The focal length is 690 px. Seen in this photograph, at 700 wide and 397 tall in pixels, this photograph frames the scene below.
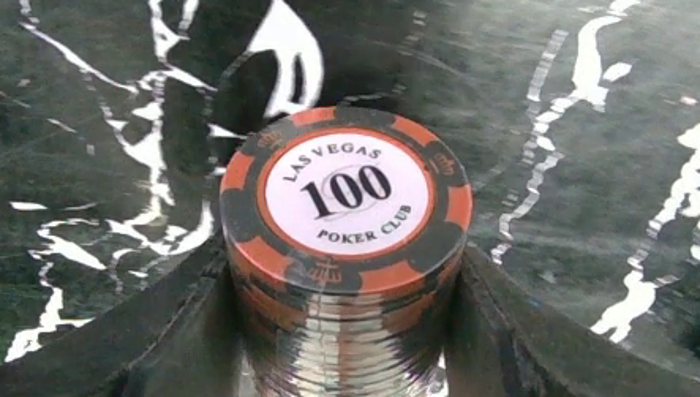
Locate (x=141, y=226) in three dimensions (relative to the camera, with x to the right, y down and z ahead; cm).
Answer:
(-4.5, 0.6, 14.8)

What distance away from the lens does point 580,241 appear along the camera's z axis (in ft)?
0.526

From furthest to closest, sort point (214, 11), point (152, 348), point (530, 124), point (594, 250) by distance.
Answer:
point (594, 250), point (530, 124), point (214, 11), point (152, 348)

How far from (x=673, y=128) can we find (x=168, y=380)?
109 mm

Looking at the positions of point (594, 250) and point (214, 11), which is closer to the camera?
point (214, 11)

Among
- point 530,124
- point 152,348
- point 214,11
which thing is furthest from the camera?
point 530,124

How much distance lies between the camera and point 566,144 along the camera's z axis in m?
0.138

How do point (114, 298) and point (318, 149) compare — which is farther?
point (114, 298)

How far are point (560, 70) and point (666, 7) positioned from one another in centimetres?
2.1

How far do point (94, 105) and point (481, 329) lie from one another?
0.259 feet

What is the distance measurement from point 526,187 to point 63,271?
0.106 metres

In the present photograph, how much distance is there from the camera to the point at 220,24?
0.114 meters

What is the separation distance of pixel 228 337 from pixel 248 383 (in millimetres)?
80

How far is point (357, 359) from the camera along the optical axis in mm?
110

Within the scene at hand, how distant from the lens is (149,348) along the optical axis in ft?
0.274

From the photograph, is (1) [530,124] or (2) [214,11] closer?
(2) [214,11]

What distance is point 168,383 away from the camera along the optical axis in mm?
84

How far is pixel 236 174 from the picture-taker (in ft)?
0.365

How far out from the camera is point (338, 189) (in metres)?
0.109

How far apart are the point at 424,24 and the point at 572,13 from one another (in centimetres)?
2.6

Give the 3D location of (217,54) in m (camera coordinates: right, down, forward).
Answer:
(-0.023, -0.025, 0.119)

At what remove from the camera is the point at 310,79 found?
12.3cm

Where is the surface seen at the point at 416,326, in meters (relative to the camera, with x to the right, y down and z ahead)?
(0.010, 0.020, 0.109)
